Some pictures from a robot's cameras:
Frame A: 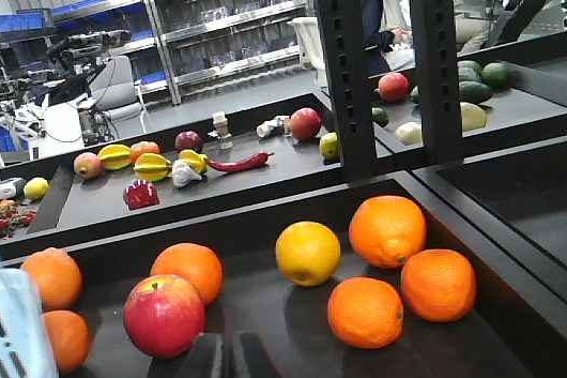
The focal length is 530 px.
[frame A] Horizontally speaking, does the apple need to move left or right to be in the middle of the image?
right

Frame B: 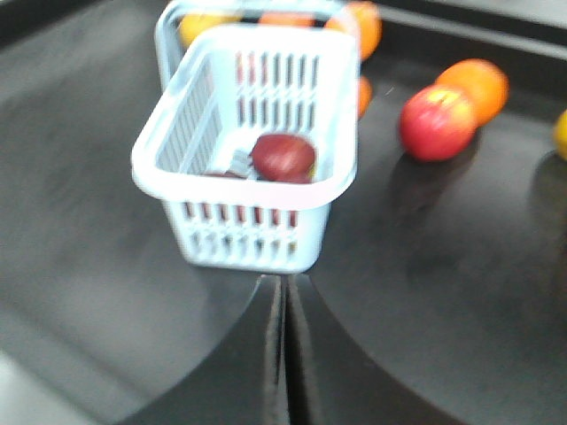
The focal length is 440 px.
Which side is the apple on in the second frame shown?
right

